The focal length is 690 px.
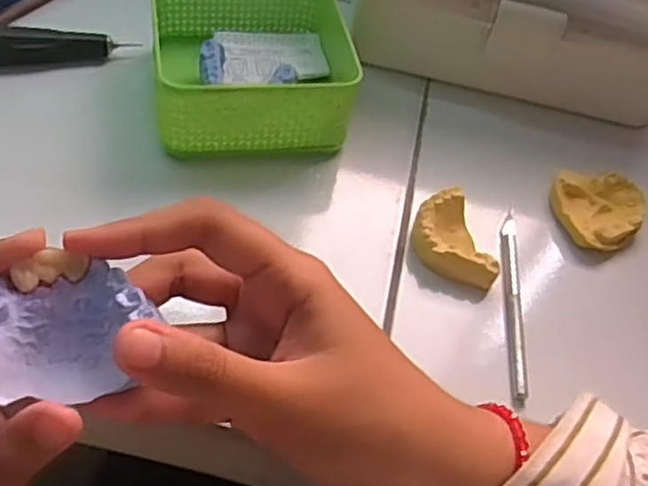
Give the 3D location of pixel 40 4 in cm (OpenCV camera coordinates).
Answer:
(-21.6, -18.2, 52.3)

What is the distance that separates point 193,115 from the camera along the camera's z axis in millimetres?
428

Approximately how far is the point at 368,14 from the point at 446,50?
64 mm

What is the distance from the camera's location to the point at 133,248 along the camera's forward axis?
0.706ft

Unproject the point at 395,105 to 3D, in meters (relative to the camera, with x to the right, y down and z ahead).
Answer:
(0.058, -0.112, 0.558)

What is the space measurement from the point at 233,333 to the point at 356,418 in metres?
0.060

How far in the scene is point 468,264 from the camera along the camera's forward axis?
1.388ft

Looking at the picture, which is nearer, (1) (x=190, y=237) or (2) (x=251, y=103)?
(1) (x=190, y=237)

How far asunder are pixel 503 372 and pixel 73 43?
358 mm

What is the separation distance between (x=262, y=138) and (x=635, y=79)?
28.5 cm

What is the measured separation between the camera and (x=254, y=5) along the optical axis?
0.520 metres

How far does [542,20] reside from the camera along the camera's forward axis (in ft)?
1.589

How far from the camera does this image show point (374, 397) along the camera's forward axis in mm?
211

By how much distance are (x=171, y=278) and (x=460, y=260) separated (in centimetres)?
22.6

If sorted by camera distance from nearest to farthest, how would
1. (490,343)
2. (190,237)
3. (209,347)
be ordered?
(209,347)
(190,237)
(490,343)

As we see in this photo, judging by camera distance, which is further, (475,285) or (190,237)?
(475,285)

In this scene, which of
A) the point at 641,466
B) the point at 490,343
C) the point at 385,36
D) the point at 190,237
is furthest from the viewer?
the point at 385,36

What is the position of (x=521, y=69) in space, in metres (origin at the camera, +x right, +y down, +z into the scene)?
(0.147, -0.130, 0.514)

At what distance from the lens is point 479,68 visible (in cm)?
51.7

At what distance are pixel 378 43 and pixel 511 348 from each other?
251mm

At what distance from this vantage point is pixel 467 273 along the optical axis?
42.6 centimetres

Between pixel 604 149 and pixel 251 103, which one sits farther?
pixel 604 149

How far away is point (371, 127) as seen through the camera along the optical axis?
22.36 inches
